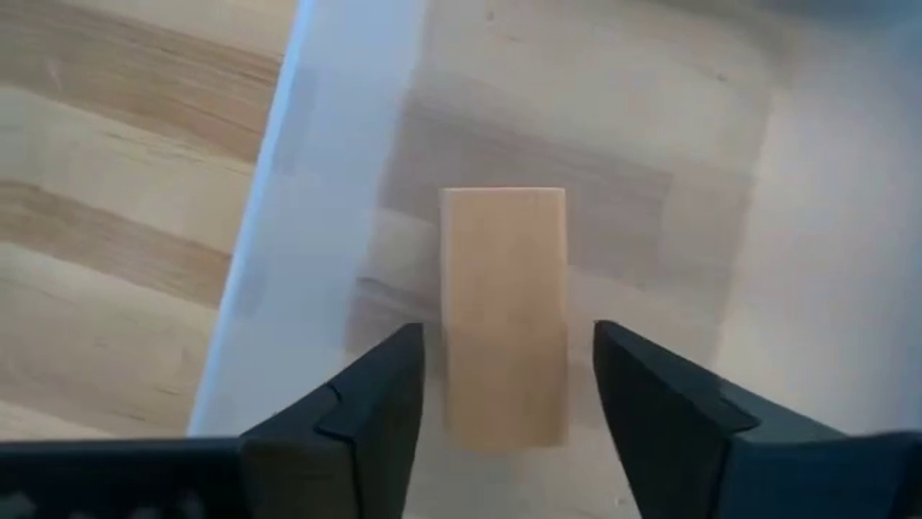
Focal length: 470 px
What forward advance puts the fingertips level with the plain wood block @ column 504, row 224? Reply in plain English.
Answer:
Roughly 1.0cm.
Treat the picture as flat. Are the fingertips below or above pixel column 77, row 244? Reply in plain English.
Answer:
The fingertips appear below pixel column 77, row 244 in the picture.
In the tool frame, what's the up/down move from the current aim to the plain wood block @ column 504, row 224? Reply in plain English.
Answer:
Looks like 2.5cm up.
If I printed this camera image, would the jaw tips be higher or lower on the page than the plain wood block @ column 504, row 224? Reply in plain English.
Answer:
The jaw tips are lower in the camera image.
